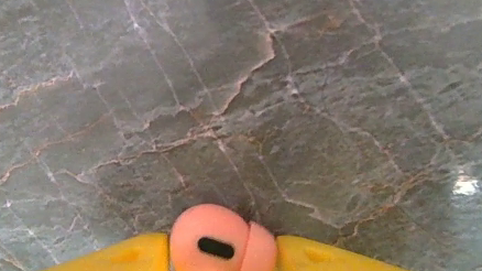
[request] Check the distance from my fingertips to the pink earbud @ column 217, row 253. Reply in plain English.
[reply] I estimate 1.0 cm.
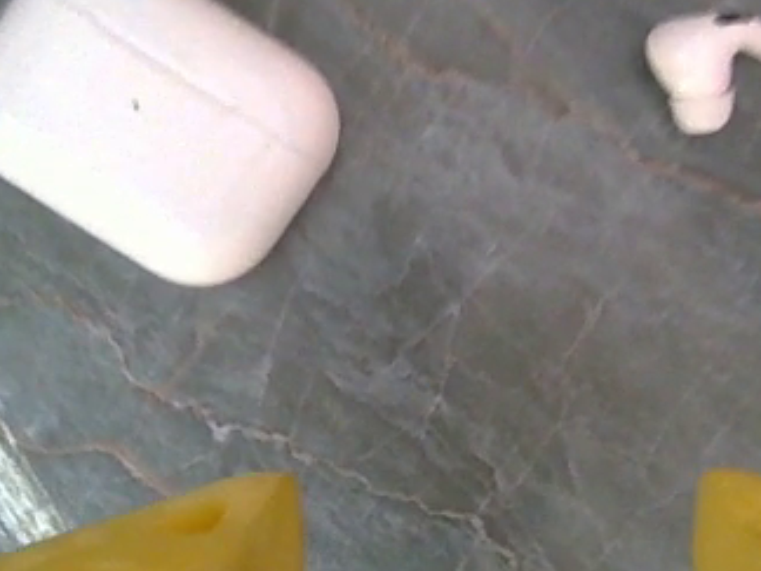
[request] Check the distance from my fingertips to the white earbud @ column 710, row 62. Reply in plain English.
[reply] I estimate 10.3 cm.
